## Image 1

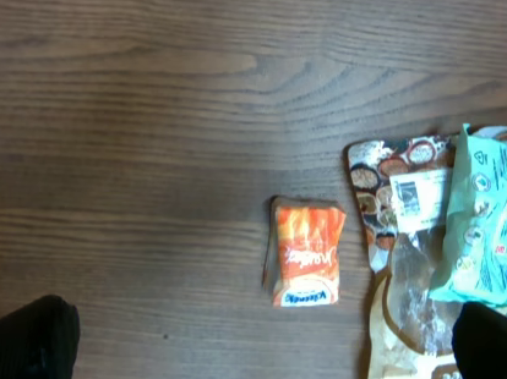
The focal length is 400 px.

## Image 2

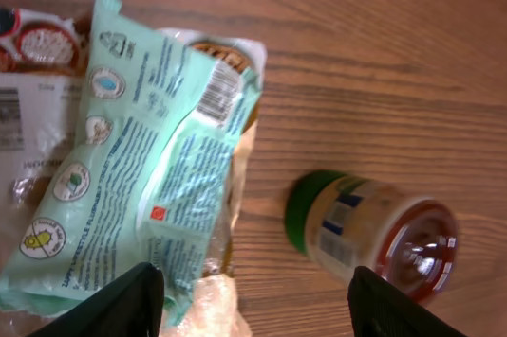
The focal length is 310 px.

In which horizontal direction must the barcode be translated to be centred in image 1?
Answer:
Left
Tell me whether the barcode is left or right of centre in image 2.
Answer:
Left
